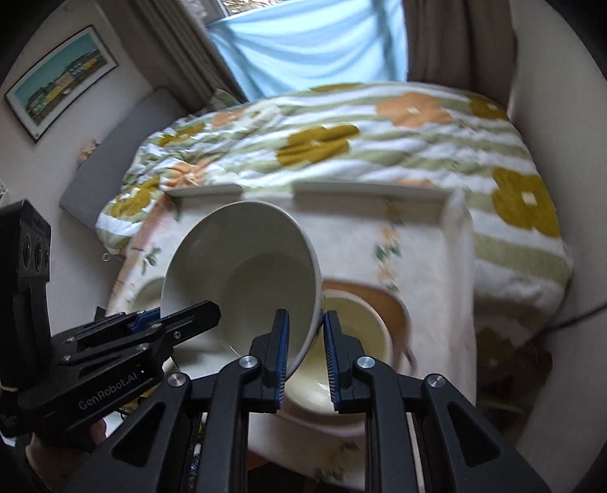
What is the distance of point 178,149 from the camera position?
38.40 inches

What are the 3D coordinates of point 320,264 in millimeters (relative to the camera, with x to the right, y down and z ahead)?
(22, 7, 308)

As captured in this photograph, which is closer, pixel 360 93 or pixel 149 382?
pixel 149 382

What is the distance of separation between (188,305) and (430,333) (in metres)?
0.239

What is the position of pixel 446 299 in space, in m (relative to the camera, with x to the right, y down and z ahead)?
(0.167, 0.048, 0.233)

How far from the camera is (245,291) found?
159mm

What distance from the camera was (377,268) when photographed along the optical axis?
0.281 metres

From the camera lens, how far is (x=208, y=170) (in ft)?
2.947

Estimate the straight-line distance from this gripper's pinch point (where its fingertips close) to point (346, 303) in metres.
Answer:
0.083

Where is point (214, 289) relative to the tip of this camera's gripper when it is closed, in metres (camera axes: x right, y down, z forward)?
(-0.065, -0.014, 0.027)

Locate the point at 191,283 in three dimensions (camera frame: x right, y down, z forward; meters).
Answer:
(-0.076, 0.017, 0.142)

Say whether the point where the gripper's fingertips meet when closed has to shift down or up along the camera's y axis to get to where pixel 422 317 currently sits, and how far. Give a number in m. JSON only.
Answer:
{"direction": "down", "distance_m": 0.030}

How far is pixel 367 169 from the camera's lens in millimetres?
603

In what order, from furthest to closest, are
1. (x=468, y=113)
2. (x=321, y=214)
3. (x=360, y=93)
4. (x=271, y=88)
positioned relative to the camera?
(x=271, y=88), (x=360, y=93), (x=468, y=113), (x=321, y=214)

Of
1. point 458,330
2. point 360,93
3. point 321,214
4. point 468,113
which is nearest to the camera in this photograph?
point 458,330

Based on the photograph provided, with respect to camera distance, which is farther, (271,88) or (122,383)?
(271,88)

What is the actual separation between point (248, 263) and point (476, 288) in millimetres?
471

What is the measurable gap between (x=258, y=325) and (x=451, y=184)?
0.610 metres

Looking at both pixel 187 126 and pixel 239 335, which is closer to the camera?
pixel 239 335

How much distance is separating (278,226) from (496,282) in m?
0.502

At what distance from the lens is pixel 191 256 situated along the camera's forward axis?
139mm

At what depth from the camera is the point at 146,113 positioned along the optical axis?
104.6 centimetres

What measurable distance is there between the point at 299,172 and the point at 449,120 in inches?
24.06

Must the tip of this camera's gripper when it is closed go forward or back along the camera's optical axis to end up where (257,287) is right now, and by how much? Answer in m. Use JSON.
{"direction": "forward", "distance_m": 0.028}

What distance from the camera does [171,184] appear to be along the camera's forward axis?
35.47 inches

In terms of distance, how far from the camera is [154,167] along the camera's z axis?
3.094 ft

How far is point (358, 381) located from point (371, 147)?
723 mm
